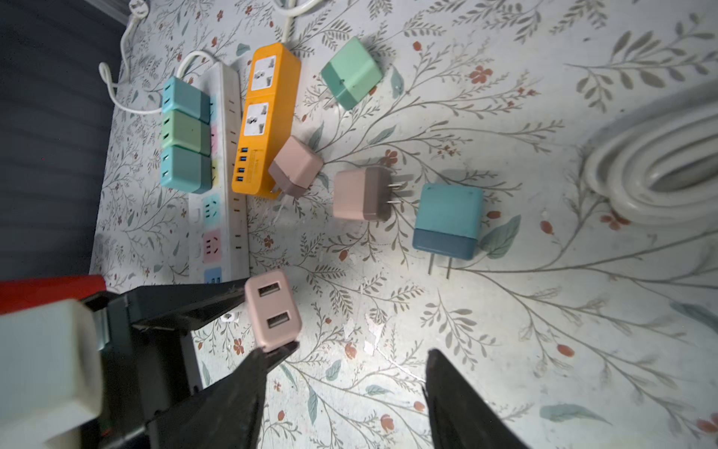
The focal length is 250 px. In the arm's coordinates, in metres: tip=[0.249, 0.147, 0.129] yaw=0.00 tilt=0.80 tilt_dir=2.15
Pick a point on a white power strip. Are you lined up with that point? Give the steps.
White power strip: pixel (233, 128)
Going straight down, the gripper lands at: (424, 314)
Offset right in the image ≈ -0.229 m
Offset up in the image ≈ 0.199 m
Image right, in the arm's axes = (cos(yaw), sin(yaw)) = (cos(0.00), sin(0.00)) = (1.000, 0.000)
Image up, in the arm's axes = (-sin(yaw), cos(yaw)) = (0.000, 1.000)
Move = offset right × image right + offset up × image up = -0.229 × (1.000, 0.000) + 0.199 × (0.000, 1.000) = (-0.229, 0.199) m
New position = tip + move = (0.249, 0.147) + (-0.229, 0.199) = (0.020, 0.346) m
Length of the move = √((-0.229)² + 0.199²) = 0.303 m
Lined up (within 0.02 m)? 0.303 ≥ 0.02, so no
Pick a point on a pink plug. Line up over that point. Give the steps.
Pink plug: pixel (272, 315)
Going straight down, the gripper lands at: (424, 314)
Offset right in the image ≈ -0.065 m
Offset up in the image ≈ 0.008 m
Image right, in the arm's axes = (cos(yaw), sin(yaw)) = (cos(0.00), sin(0.00)) = (1.000, 0.000)
Image up, in the arm's axes = (-sin(yaw), cos(yaw)) = (0.000, 1.000)
Move = offset right × image right + offset up × image up = -0.065 × (1.000, 0.000) + 0.008 × (0.000, 1.000) = (-0.065, 0.008) m
New position = tip + move = (0.249, 0.147) + (-0.065, 0.008) = (0.184, 0.155) m
Length of the move = √((-0.065)² + 0.008²) = 0.065 m
Lined up before moving (within 0.02 m)? 0.065 ≥ 0.02, so no
